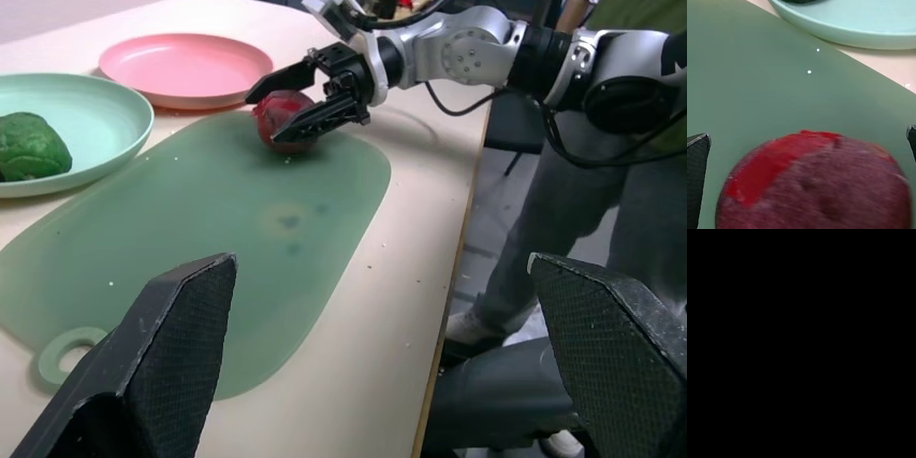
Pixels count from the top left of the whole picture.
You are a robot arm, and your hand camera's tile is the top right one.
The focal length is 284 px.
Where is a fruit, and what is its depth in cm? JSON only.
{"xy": [817, 209], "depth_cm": 7.5}
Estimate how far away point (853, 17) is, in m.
0.22
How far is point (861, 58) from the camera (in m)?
0.19
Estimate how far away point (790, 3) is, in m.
0.23
